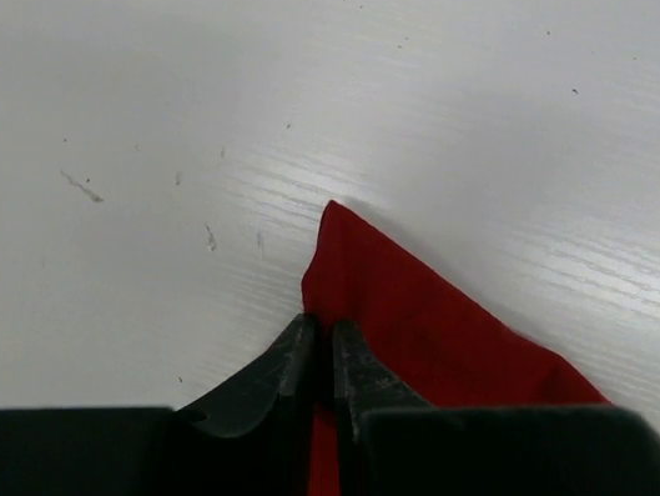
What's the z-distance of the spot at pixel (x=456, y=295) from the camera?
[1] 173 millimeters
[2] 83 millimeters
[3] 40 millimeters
1
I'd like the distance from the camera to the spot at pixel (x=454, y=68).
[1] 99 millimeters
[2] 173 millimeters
2
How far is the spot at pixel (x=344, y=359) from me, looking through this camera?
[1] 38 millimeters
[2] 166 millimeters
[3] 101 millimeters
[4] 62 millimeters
3
